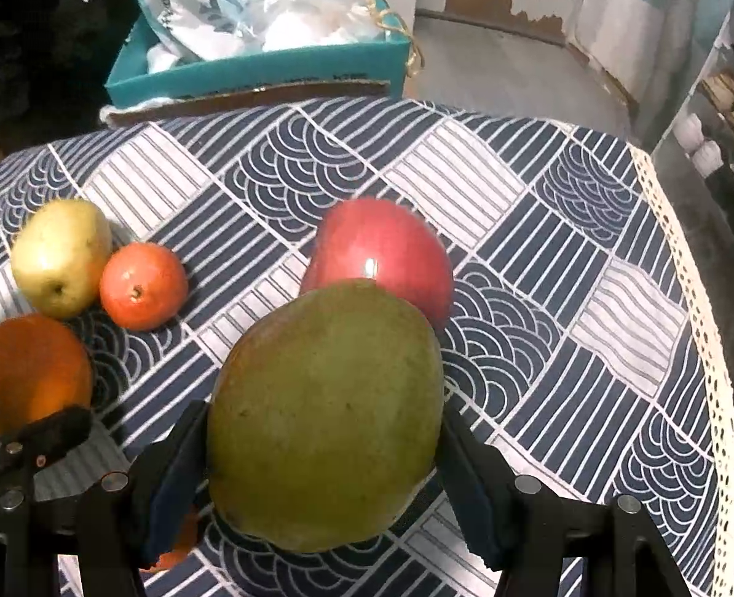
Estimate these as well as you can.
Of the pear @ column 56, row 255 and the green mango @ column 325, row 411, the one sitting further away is the pear.
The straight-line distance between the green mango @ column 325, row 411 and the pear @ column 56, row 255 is 154 mm.
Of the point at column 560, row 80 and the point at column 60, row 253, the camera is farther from the point at column 560, row 80.
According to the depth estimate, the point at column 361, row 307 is 91 mm from the camera.
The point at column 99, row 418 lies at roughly 156 mm from the camera.
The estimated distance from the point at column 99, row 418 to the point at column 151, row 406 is 33 mm.
